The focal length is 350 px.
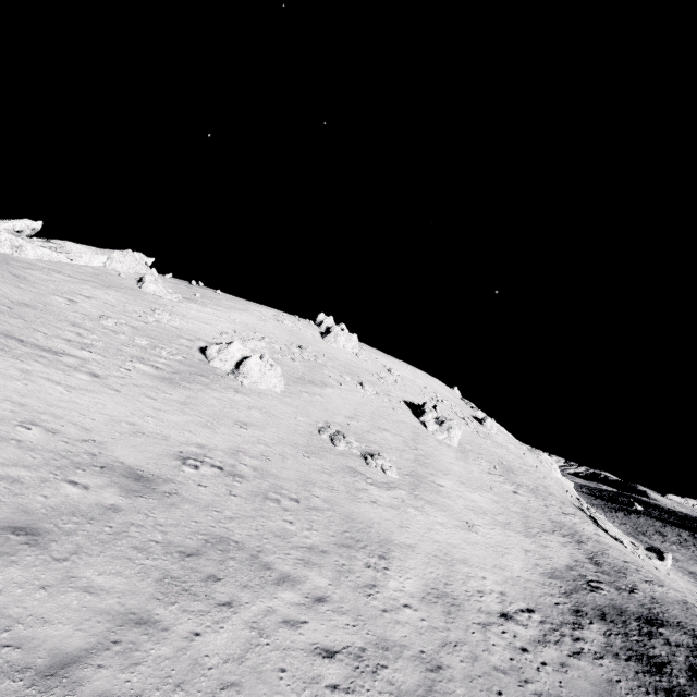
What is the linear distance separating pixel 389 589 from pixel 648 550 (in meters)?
55.1

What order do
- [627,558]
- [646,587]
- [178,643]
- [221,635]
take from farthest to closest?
1. [627,558]
2. [646,587]
3. [221,635]
4. [178,643]

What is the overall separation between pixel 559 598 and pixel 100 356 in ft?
102

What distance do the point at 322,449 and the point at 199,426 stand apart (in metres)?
8.57

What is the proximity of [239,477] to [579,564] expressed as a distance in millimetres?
25438

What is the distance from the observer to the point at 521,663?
13.5 meters

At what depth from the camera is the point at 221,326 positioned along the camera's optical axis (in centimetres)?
4075

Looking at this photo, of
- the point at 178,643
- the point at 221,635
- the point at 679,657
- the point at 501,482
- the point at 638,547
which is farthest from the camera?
the point at 638,547

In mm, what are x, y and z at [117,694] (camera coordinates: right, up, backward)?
(-4804, -7178, -7234)

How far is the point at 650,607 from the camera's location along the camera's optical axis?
21.9 metres

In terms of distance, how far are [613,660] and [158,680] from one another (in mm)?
19275

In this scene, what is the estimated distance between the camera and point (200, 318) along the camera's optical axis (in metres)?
40.2

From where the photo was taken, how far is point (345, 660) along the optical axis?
10.3 metres

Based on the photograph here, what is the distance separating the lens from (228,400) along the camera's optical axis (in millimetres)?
24625

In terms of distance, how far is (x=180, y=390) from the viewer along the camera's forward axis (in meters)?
22.9

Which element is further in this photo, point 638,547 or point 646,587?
point 638,547

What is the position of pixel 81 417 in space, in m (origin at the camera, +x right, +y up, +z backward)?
(-12.13, -3.14, -15.80)

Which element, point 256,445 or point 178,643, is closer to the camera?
point 178,643

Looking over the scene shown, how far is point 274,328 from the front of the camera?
49.2 m

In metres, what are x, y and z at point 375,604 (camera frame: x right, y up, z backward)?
(1.01, -9.73, -13.22)

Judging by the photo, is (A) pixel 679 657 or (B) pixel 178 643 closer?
(B) pixel 178 643

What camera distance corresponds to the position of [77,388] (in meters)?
18.0

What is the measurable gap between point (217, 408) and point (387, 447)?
15296 millimetres
